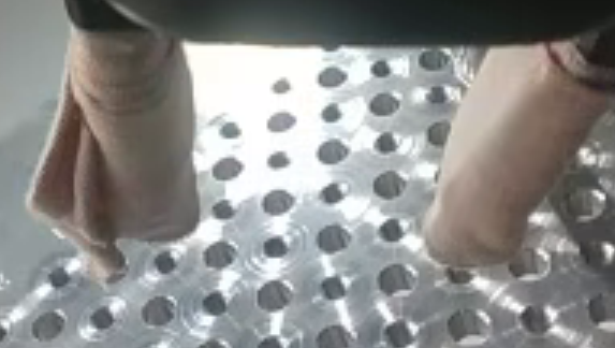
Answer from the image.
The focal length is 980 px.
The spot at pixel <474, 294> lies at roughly two hundred fourteen millimetres from the camera.
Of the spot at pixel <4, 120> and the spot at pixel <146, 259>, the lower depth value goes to the spot at pixel <146, 259>.
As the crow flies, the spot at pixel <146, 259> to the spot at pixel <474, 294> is eighty-two millimetres.
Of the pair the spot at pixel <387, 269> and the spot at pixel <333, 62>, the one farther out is the spot at pixel <333, 62>.
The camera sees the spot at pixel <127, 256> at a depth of two hundred forty-six millimetres.
